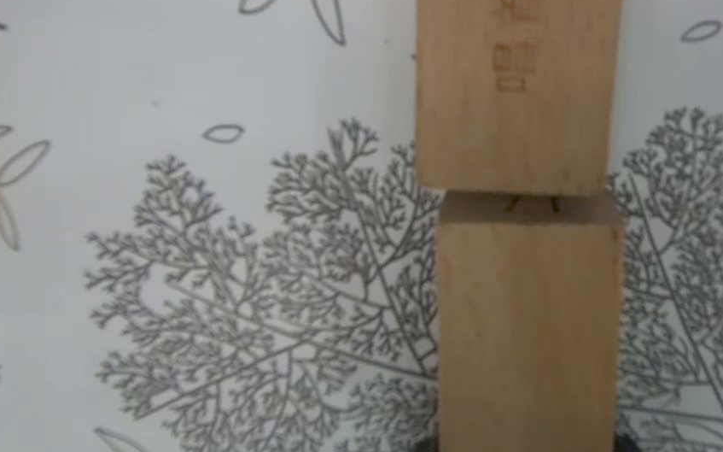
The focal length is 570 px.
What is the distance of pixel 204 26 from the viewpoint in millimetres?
88

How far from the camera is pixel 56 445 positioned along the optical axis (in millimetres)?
117

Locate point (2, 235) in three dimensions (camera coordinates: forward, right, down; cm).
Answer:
(10.6, -5.2, 0.0)

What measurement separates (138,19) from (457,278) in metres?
0.057

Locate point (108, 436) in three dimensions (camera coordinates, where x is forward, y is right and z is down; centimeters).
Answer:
(11.5, -3.9, 3.1)

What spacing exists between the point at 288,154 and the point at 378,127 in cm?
1.4

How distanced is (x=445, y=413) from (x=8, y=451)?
0.077 metres

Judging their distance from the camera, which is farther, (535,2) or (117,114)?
(117,114)

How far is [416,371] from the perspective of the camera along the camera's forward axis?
99 mm

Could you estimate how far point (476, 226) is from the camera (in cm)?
7.2

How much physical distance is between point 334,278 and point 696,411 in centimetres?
6.4

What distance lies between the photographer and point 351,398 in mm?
103

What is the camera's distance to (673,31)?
0.072m

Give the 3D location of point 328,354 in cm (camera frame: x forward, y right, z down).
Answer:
(10.1, -0.4, 1.9)

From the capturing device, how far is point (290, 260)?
97 millimetres

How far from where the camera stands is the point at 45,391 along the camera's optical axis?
114mm

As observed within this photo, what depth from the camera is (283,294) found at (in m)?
0.100

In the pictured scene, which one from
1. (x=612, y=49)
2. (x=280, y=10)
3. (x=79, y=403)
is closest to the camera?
(x=612, y=49)

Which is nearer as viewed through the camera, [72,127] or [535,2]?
[535,2]

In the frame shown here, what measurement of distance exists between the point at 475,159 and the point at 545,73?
0.013 metres

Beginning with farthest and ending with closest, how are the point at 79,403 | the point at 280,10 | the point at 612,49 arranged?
the point at 79,403 → the point at 280,10 → the point at 612,49

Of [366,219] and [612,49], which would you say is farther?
[366,219]

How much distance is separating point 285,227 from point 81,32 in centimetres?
3.8
